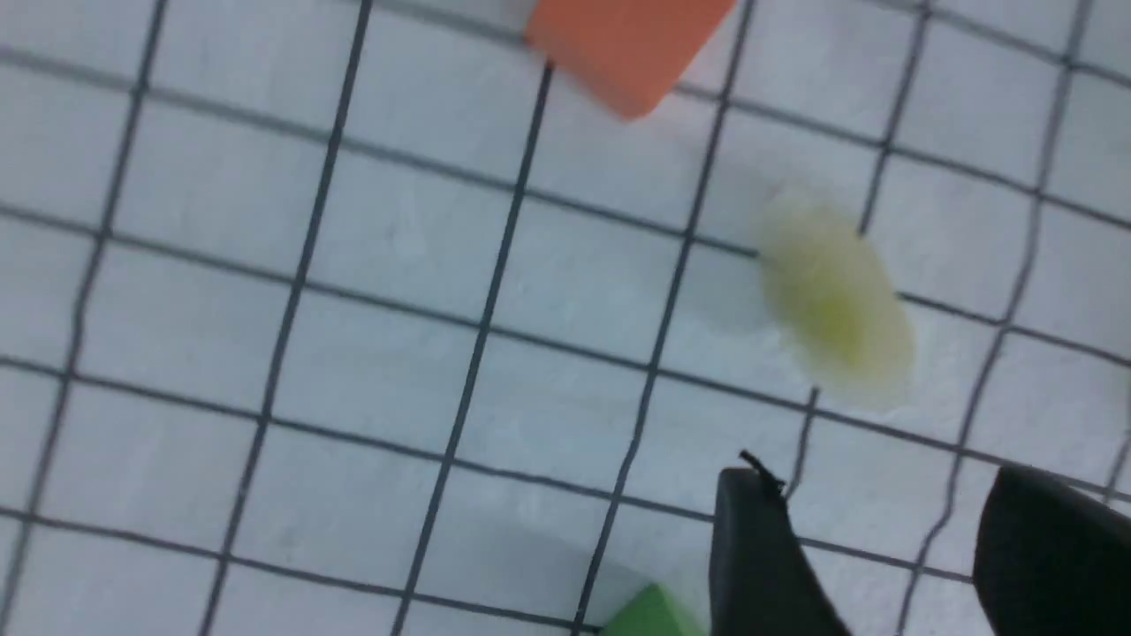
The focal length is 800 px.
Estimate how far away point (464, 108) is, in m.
0.21
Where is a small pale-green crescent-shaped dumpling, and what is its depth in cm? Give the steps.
Pixel: (834, 303)
Opposite edges: (774, 197), (894, 406)
Apparent size = √((894 - 774)² + (406 - 197)²) = 241 px
True size ≈ 7.1 cm
Distance from the camera = focal length × true size / apparent size = 800 × 7.1 / 241 = 23.6 cm
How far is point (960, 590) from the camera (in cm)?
24.3
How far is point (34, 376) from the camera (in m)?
0.20
